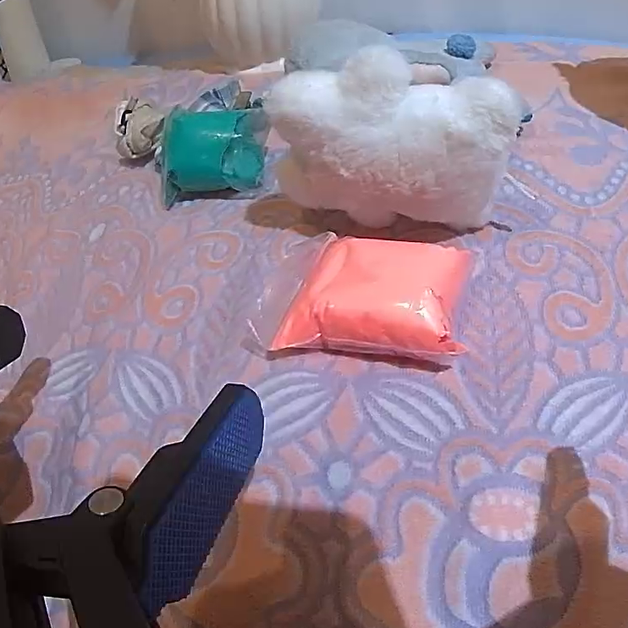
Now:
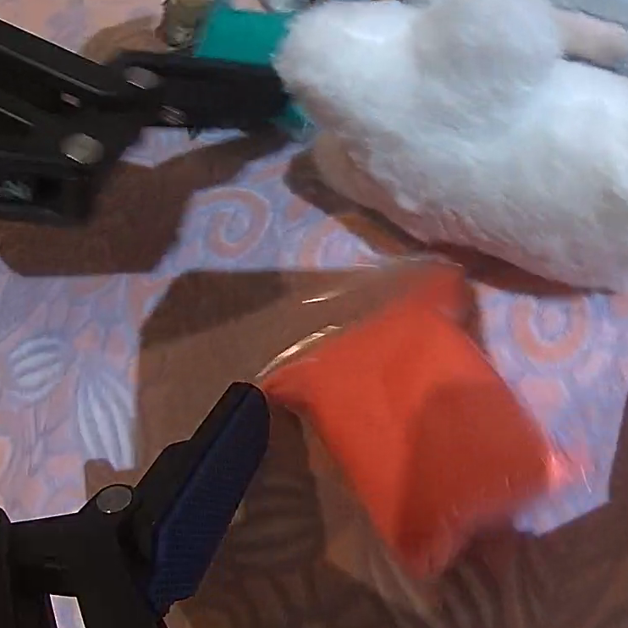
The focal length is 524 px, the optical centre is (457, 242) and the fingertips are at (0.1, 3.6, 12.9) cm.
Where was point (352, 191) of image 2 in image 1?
[303, 194]
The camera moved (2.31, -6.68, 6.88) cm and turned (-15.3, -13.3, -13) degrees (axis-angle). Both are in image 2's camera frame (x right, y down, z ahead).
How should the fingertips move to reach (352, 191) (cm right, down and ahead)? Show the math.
Match in image 1: (303, 194)
Lens distortion: small
Corrected for the turn = (303, 194) rotated by (15.3, 13.3, 13) degrees = (454, 30)
Parallax in y = 30 - 191 = -161 px
Pixels from centre = 30 - 242 = -212 px
Depth = (focal length * move down - pixels from centre * move ahead) / parallax = (524 * (-6.68) - (-212) * 6.88) / (-161) = (-3500.32 - (-1458.56)) / (-161) = -2041.76 / (-161) = 12.7 cm
Right of the camera = (x - centre x) * depth / focal length = (352 - 457) * 12.7 / 524 = -2.5 cm
Down from the camera = (y - centre y) * depth / focal length = (191 - 242) * 12.7 / 524 = -1.2 cm
Offset = (right, down, depth) - fingertips = (-2.5, -1.2, 12.7) - (0.1, 3.6, 12.9) = (-2.6, -4.8, -0.2) cm
Between the fingers? no
